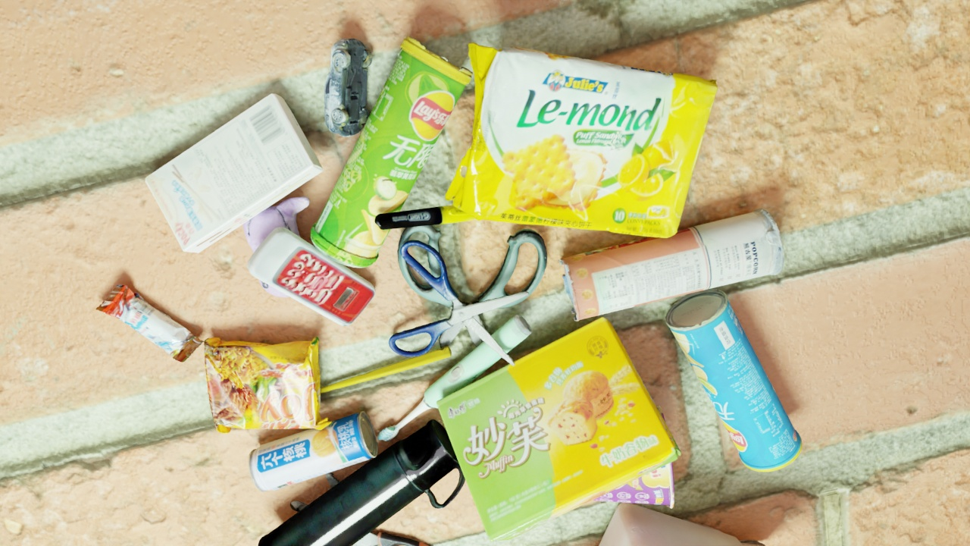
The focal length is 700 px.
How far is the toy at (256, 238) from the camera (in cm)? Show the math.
Edge pixels: (296, 196), (273, 295)
Real size across the line of sight ≈ 10.3 cm
Size in the image = √((296 - 273)² + (295 - 196)²) = 102 px
Distance from the camera = focal length · real size / size in the image = 700 · 10.3 / 102 = 70.7 cm
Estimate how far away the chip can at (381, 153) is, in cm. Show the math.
Edge pixels: (440, 56), (334, 260)
Real size across the line of sight ≈ 22.0 cm
Size in the image = √((440 - 334)² + (260 - 56)²) = 230 px
Distance from the camera = focal length · real size / size in the image = 700 · 22.0 / 230 = 67.0 cm
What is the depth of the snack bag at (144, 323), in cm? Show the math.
Edge pixels: (108, 295), (194, 350)
Real size across the line of sight ≈ 10.7 cm
Size in the image = √((194 - 108)² + (350 - 295)²) = 102 px
Distance from the camera = focal length · real size / size in the image = 700 · 10.7 / 102 = 73.4 cm
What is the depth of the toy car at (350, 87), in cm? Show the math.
Edge pixels: (349, 38), (346, 136)
Real size across the line of sight ≈ 9.3 cm
Size in the image = √((349 - 346)² + (136 - 38)²) = 98 px
Distance from the camera = focal length · real size / size in the image = 700 · 9.3 / 98 = 66.4 cm
